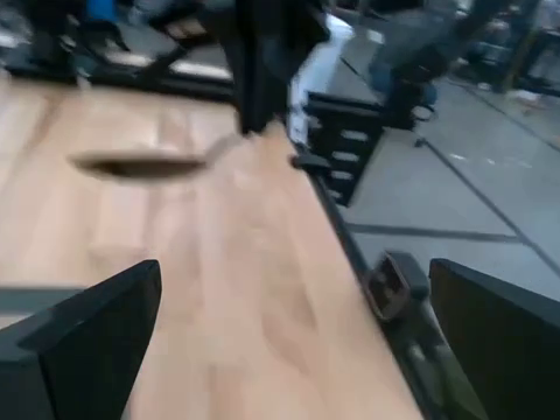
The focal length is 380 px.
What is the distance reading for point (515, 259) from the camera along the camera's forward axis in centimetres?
217.0

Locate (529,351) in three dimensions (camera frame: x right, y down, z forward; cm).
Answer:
(4.8, 2.7, 7.4)

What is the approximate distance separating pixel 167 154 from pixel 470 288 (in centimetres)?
43.5

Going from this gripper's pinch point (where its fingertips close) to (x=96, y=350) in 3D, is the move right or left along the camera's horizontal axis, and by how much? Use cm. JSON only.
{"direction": "left", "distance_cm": 4.1}

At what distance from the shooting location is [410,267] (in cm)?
31.8

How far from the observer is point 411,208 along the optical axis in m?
2.335

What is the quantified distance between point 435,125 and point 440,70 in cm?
334.4

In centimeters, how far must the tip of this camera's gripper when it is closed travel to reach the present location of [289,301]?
22.8

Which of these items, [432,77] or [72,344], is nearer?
[72,344]

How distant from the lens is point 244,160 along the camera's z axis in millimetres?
508

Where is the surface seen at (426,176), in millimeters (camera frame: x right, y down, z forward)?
(1050, -239, 2761)

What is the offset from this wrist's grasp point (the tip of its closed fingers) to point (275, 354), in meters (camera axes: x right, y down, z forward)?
(-0.009, 0.089, 0.175)

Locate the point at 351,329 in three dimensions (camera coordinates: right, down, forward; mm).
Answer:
(60, 102, 322)

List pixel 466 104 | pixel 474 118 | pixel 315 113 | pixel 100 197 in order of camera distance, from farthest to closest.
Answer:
pixel 466 104 → pixel 474 118 → pixel 315 113 → pixel 100 197

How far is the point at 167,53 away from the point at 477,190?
2.740m

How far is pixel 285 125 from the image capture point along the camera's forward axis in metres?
0.625

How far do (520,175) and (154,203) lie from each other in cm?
359.4

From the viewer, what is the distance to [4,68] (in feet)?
1.730

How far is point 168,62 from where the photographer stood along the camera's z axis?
0.591 m

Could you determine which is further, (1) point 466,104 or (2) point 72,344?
(1) point 466,104

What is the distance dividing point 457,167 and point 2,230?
3.222 m

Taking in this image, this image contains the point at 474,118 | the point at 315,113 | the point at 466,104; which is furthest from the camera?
the point at 466,104

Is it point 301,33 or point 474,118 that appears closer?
point 301,33

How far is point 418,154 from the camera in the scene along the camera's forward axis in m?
3.052

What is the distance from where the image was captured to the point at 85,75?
55.9 cm

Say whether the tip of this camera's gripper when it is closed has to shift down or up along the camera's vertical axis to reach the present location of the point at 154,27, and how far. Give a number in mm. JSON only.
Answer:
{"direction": "up", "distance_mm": 148}

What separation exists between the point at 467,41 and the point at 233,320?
62.7 centimetres
